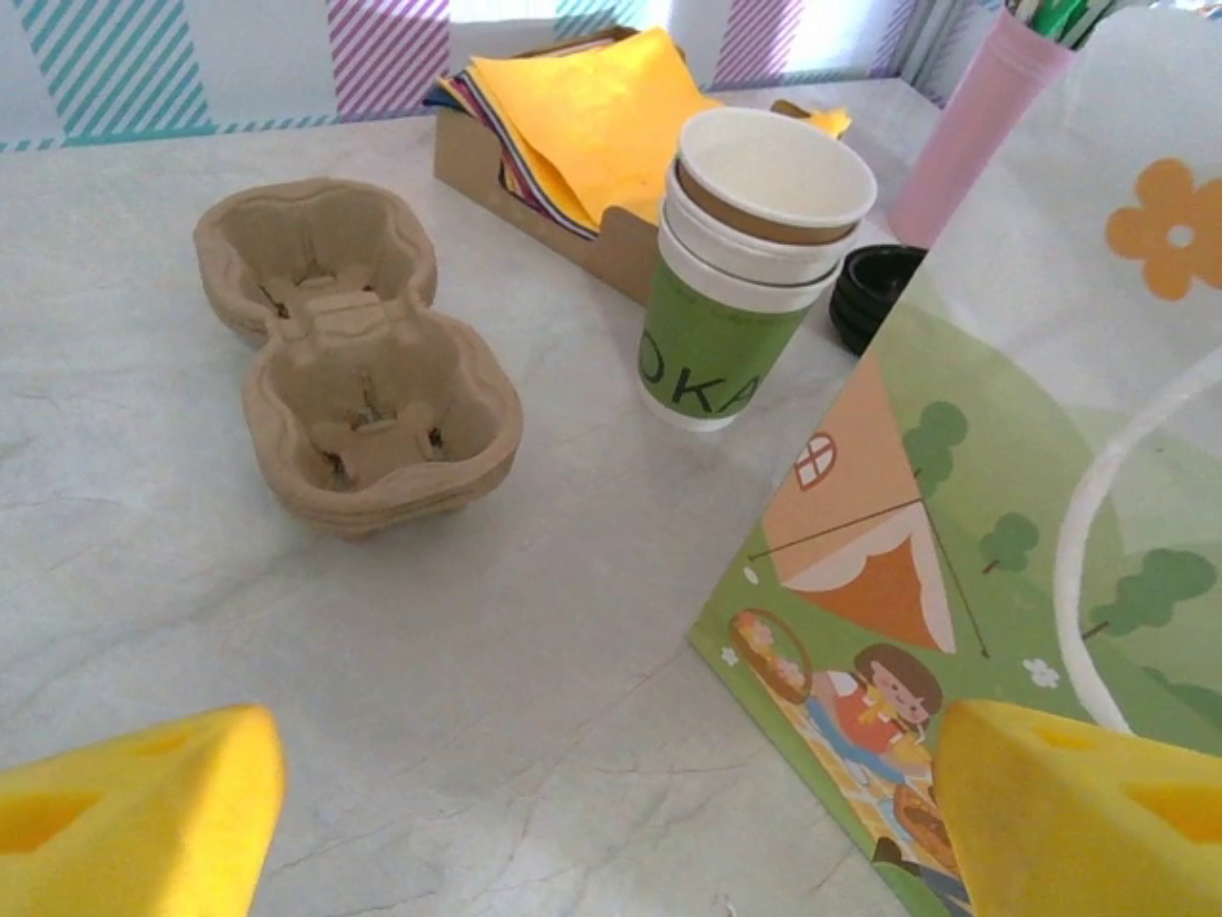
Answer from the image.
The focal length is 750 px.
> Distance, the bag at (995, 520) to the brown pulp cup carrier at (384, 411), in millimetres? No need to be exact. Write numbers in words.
two hundred sixty-seven millimetres
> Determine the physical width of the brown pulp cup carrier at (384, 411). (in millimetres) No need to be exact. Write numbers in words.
ninety-two millimetres
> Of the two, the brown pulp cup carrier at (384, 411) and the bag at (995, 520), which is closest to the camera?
the bag
